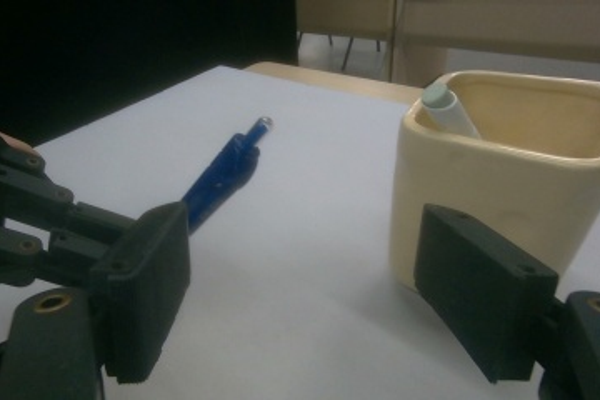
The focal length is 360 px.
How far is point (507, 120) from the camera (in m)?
0.20
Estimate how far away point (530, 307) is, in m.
0.07
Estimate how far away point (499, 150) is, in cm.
14.0
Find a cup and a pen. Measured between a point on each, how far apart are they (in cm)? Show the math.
Cup: pixel (499, 167), depth ≈ 14.3 cm
Pen: pixel (225, 175), depth ≈ 13.1 cm
Offset in the image plane ≈ 10.7 cm
Depth offset = 14.3 - 13.1 = 1.2 cm
Straight-line distance = √(offset in the image plane² + depth offset²) = √(10.7² + 1.2²) = 10.8 cm
